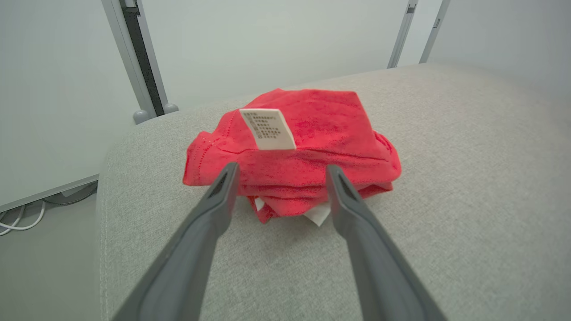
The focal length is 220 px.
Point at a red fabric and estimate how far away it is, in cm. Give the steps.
Location: (282, 174)
Edge pixels: (183, 180), (372, 129)
Span in the image = sqrt((372 - 183)^2 + (180 - 129)^2) = 196 px
Physical span ≈ 13.6 cm
Depth = focal length * physical span / span in the image = 220 * 13.6 / 196 = 15.3 cm
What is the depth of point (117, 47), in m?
0.495
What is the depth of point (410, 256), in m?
0.179
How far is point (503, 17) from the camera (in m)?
0.651
